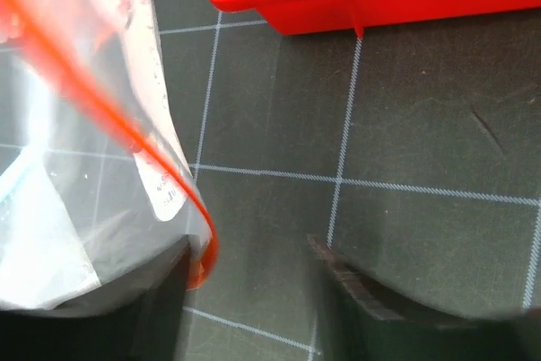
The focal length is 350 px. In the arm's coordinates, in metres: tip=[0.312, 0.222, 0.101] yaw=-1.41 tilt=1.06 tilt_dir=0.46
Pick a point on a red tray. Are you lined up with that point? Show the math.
Red tray: pixel (294, 11)
Spot straight below the gripper: (312, 245)
Offset right in the picture ≈ 0.005 m, after correcting for the viewing angle (in raw pixels, the point is left of the landing spot)
Offset up in the picture ≈ 0.131 m
Picture right, in the arm's axes = (cos(yaw), sin(yaw)) = (cos(-1.41), sin(-1.41)) = (0.160, -0.987)
Picture up, in the arm's axes = (-sin(yaw), cos(yaw)) = (0.987, 0.160)
Move = offset right · picture right + offset up · picture up = 0.005 · (0.160, -0.987) + 0.131 · (0.987, 0.160) = (0.130, 0.016) m
New position = tip + move = (0.312, 0.222) + (0.130, 0.016) = (0.442, 0.238) m
Length of the move = √(0.130² + 0.016²) = 0.131 m
Lined up (within 0.02 m)? 0.131 ≥ 0.02, so no
